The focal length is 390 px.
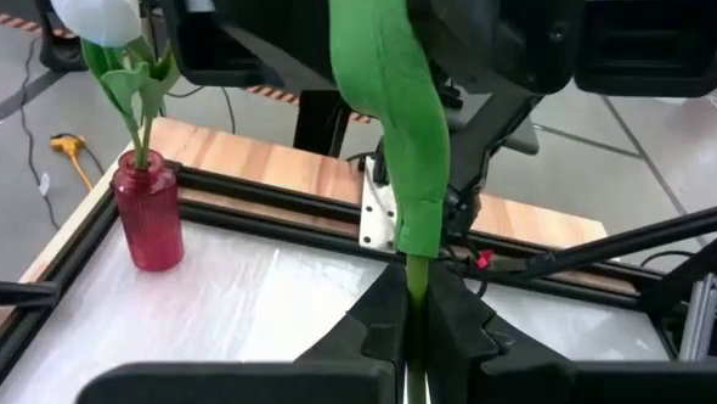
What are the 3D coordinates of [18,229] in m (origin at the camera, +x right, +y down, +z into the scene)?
(-1.126, 0.091, 1.337)

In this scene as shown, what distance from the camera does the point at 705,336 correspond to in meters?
0.482

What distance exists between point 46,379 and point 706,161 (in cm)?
407.1

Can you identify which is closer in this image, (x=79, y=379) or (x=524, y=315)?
(x=79, y=379)

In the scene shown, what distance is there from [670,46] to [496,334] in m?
0.114

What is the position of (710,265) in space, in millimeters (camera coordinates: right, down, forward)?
(445, 80, 473)

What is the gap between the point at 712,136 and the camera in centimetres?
337.6

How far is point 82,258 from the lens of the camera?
15.90 inches

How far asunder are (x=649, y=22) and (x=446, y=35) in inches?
3.47

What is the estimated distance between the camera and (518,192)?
2.137m

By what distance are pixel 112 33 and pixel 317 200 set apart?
0.353m

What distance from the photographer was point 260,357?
384mm

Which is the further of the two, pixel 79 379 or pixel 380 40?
pixel 79 379

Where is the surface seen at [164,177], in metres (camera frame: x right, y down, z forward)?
(-0.175, -0.022, 0.362)

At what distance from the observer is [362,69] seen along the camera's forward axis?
0.073 m

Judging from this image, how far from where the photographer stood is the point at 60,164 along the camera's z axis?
1.560 metres

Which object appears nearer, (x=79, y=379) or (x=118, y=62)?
(x=118, y=62)

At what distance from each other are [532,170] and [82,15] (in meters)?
2.445

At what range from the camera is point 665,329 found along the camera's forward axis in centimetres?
52.6

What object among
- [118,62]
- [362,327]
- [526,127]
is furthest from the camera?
[526,127]

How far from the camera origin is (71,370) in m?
0.339

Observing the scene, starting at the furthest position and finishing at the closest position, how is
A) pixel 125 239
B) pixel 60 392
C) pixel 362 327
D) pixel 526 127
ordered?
pixel 526 127 > pixel 125 239 > pixel 60 392 > pixel 362 327

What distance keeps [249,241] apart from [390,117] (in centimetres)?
42.7
